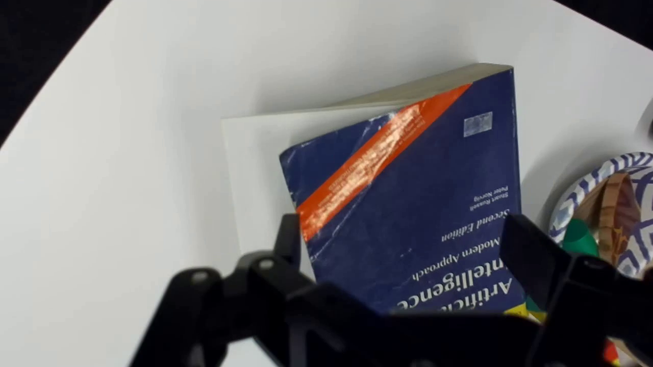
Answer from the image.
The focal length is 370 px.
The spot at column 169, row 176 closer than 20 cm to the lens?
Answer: Nope
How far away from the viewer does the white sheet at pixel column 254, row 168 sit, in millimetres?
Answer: 239 mm, roughly.
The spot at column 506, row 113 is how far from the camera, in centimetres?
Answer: Somewhere near 27.5 cm.
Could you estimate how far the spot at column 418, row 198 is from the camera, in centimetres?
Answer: It's 27.3 cm away.
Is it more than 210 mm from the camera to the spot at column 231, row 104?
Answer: Yep
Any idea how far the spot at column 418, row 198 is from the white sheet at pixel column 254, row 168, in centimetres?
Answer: Close to 11.9 cm.
